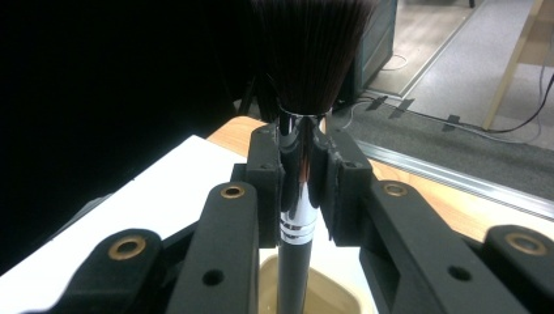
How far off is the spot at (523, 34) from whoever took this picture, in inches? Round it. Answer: Close to 43 inches.
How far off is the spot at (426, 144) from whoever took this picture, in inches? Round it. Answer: Close to 53 inches.
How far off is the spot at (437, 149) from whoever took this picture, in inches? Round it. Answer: Close to 51 inches.
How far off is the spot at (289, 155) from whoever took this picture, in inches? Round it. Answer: Close to 4 inches.
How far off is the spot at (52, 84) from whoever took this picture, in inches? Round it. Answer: Close to 21 inches.
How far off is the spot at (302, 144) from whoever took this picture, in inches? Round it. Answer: Close to 3 inches.
